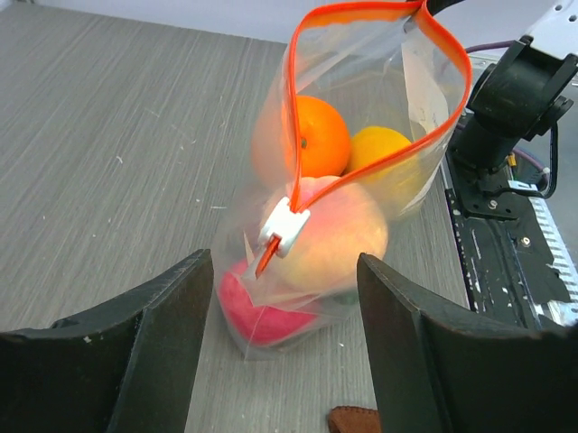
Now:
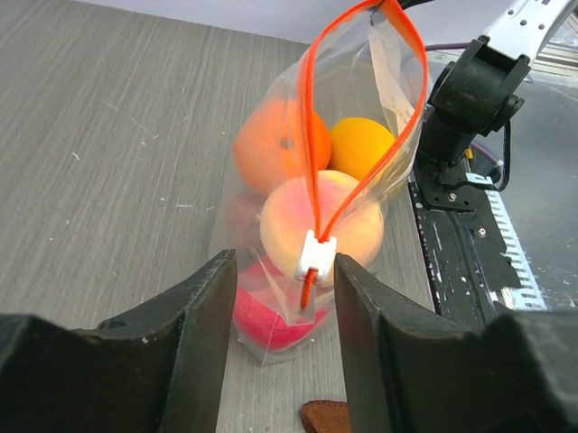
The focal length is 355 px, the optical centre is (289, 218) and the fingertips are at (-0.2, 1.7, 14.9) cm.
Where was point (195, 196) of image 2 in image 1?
[229, 198]
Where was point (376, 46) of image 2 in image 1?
[408, 54]
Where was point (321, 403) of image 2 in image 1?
[349, 409]
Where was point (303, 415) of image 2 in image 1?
[331, 420]
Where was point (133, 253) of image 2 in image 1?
[168, 251]
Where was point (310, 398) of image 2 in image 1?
[338, 403]
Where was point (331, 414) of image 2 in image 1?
[360, 421]
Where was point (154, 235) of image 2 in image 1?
[189, 235]
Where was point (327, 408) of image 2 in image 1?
[355, 414]
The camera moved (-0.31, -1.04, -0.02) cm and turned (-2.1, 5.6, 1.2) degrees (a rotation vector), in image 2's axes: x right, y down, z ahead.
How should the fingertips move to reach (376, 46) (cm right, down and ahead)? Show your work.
Same point in image 1: (408, 54)
Lens distortion: small
Without the rotation = (408, 54) rotated by (2.1, -5.6, -1.2) degrees = (369, 41)
Disparity in x = 369 - 376 = -7 px, too small to triangulate
Estimated depth ≈ 23.1 cm
Right of the camera = (x - centre x) · depth / focal length = (376 - 289) · 23.1 / 355 = 5.7 cm
Down from the camera = (y - centre y) · depth / focal length = (46 - 218) · 23.1 / 355 = -11.2 cm
From the fingertips = (right, down, depth) - fingertips = (5.7, -11.2, 23.1) - (-0.2, 1.7, 14.9) = (5.9, -12.9, 8.2) cm
Between the fingers? no
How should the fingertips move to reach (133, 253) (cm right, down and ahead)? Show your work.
Same point in image 1: (168, 251)
Lens distortion: small, but the point shifts too little to triangulate reliably
Estimated depth ≈ 33.6 cm
Right of the camera ≈ -14.9 cm
Down from the camera ≈ 3.4 cm
From the fingertips = (right, down, depth) - fingertips = (-14.9, 3.4, 33.6) - (-0.2, 1.7, 14.9) = (-14.7, 1.7, 18.7) cm
Between the fingers? no
